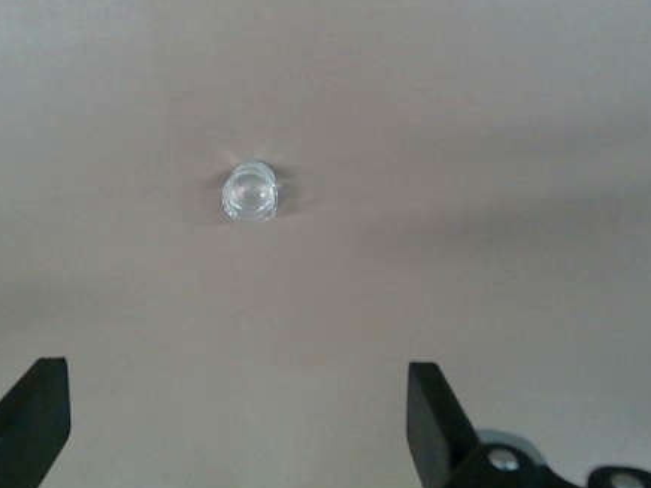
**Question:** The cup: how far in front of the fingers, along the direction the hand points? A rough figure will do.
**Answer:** Looks like 15 inches.

